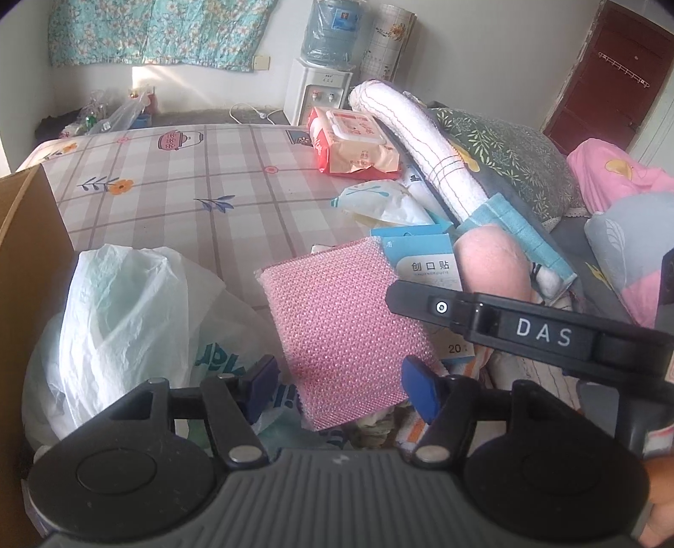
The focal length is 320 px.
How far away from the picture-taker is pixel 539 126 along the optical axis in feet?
6.956

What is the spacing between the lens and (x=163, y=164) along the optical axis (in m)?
0.382

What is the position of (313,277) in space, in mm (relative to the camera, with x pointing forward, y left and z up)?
(185, 14, -2)

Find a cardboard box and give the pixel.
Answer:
(26, 261)

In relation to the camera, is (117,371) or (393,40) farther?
(393,40)

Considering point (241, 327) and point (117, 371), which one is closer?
point (117, 371)

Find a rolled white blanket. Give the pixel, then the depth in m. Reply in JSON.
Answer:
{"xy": [422, 141], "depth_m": 0.415}

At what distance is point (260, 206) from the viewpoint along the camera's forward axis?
1.189 ft

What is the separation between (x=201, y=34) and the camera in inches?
45.12

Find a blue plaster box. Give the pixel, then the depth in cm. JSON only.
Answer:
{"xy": [426, 261], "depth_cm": 25.0}

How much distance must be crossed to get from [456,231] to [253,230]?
229mm

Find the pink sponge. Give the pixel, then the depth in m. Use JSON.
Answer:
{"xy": [342, 333], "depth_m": 0.169}

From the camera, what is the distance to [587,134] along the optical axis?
174.8 cm

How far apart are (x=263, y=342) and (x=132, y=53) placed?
5.778 feet

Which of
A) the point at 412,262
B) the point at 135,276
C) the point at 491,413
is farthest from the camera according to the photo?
the point at 412,262

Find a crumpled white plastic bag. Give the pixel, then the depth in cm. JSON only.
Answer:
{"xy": [125, 313], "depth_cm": 12.9}

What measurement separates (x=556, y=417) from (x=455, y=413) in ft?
0.103

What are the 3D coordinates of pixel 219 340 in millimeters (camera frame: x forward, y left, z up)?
(165, 66, -36)

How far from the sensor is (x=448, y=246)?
25.7 cm

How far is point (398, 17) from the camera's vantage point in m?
1.209

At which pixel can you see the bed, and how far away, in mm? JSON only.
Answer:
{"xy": [188, 185], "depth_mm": 362}

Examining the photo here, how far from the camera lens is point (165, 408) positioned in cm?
7.2
